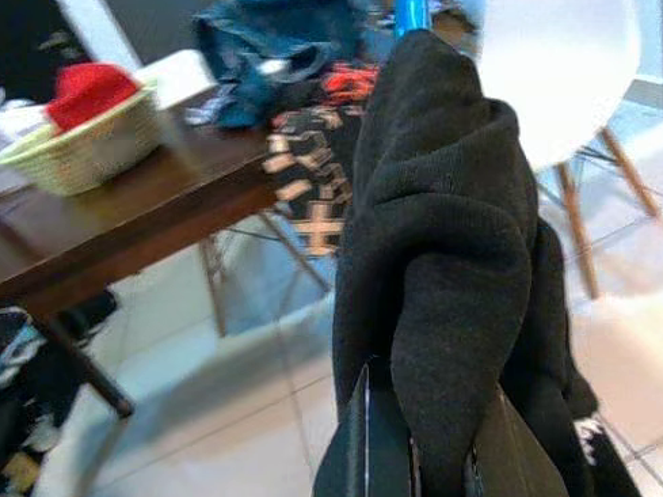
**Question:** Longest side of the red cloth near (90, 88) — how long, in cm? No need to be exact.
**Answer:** ~13 centimetres

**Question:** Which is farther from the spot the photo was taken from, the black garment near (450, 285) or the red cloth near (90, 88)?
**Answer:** the red cloth

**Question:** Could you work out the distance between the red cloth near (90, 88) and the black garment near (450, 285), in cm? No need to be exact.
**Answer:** ~93 centimetres

